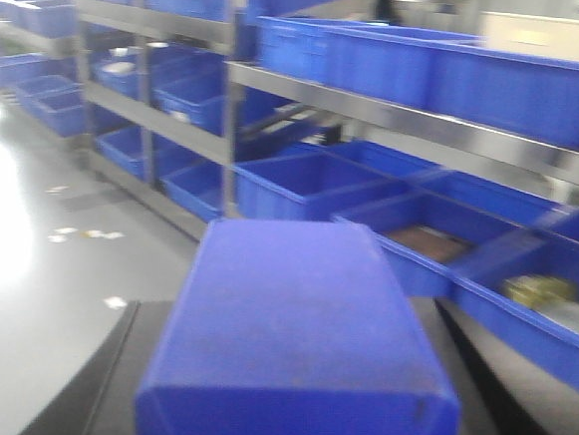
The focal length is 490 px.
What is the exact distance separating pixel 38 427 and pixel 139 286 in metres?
1.913

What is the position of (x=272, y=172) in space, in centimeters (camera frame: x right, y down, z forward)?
(-5.9, -15.6, 170.3)

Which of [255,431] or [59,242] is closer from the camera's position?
[255,431]

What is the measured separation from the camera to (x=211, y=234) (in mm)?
116

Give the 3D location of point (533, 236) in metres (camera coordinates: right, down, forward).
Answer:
(0.577, 0.045, 1.196)

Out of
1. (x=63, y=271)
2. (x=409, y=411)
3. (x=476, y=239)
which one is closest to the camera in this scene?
(x=409, y=411)

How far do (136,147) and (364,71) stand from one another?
1.802 meters

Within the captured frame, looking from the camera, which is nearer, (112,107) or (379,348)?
(379,348)

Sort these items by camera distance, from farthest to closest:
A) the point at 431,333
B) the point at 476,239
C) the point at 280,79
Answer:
the point at 280,79 > the point at 476,239 > the point at 431,333

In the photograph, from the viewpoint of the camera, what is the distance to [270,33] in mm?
1601

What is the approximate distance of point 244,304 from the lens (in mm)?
92

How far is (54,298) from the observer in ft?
5.893

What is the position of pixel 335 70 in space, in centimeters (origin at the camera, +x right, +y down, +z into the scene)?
(12.5, -40.4, 135.4)

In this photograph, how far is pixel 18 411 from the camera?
135.3 centimetres

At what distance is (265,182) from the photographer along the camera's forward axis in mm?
1572

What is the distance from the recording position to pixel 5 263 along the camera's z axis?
1974 millimetres

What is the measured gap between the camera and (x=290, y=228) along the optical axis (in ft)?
0.402

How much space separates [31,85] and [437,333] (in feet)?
12.514

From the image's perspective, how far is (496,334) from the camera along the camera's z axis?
1.015 m

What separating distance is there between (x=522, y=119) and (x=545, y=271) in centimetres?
39.9

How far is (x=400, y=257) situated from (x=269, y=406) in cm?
112.6

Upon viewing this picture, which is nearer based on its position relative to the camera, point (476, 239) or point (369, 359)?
point (369, 359)

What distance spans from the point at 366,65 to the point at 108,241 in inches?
56.56
